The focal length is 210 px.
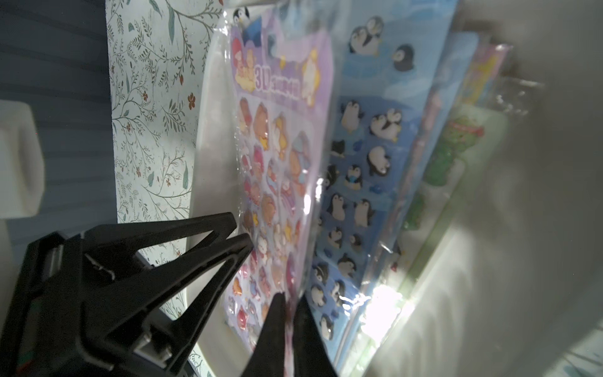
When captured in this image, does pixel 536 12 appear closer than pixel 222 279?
Yes

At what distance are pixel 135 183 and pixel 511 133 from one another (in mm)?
482

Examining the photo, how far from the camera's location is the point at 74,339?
8.0cm

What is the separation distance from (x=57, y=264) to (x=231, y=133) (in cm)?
11.2

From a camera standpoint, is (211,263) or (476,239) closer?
(476,239)

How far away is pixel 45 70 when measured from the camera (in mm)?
392

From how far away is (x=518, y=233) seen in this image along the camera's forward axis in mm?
95

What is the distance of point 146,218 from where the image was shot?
38.1cm

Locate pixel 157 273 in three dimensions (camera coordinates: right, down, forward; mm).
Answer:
(-69, 42, 109)

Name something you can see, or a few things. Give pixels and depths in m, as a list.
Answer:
- blue penguin sheet [369,146]: 0.094 m

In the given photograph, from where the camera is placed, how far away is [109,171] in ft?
1.682

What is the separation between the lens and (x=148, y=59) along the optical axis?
29.6 centimetres

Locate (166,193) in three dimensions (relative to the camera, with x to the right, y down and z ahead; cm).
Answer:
(-18.9, 1.3, 31.9)

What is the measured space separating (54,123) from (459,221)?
0.656m

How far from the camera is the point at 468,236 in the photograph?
10.5 centimetres

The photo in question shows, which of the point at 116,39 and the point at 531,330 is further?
the point at 116,39

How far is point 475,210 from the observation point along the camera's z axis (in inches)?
3.97

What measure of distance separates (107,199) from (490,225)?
702 mm
